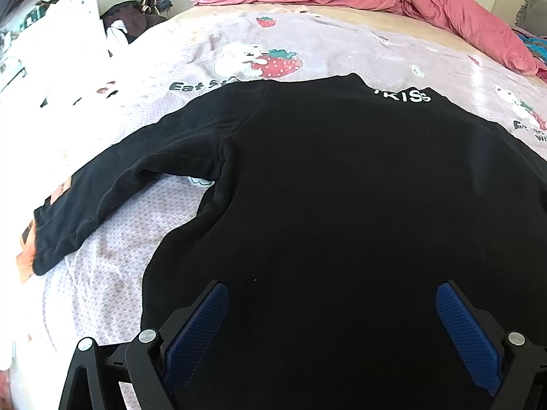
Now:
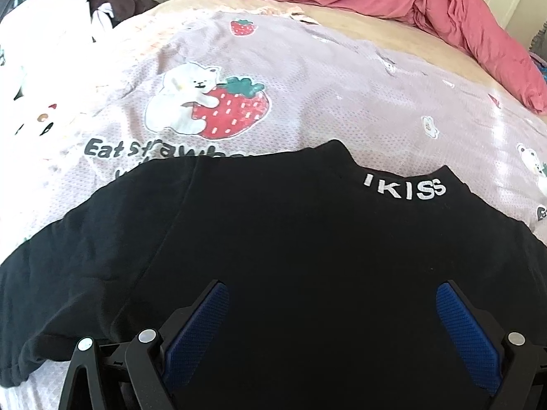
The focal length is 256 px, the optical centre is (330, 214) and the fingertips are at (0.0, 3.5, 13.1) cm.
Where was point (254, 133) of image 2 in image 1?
[297, 75]
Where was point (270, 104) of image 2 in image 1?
[303, 62]
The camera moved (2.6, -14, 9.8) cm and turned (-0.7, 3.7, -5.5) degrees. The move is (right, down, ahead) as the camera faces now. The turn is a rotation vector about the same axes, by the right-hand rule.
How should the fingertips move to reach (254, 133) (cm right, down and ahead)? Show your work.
Match in image 1: (297, 75)
Lens distortion: too large to triangulate
Depth by eye ≈ 24.1 cm
Right of the camera ≈ -7.7 cm
Down from the camera ≈ -8.2 cm
From the fingertips = (right, down, depth) − fingertips = (-7.7, -8.2, 24.1) − (0.0, 3.5, 13.1) = (-7.7, -11.7, 11.0) cm
Is that point where the fingertips would close? no
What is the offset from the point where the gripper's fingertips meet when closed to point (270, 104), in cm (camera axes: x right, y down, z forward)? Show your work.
Match in image 1: (303, 62)
Lens distortion: too large to triangulate
Depth by eye ≈ 27.0 cm
Right of the camera ≈ -7.0 cm
Down from the camera ≈ -12.7 cm
From the fingertips = (right, down, depth) − fingertips = (-7.0, -12.7, 27.0) − (0.0, 3.5, 13.1) = (-7.0, -16.2, 13.9) cm
Is that point where the fingertips would close? no
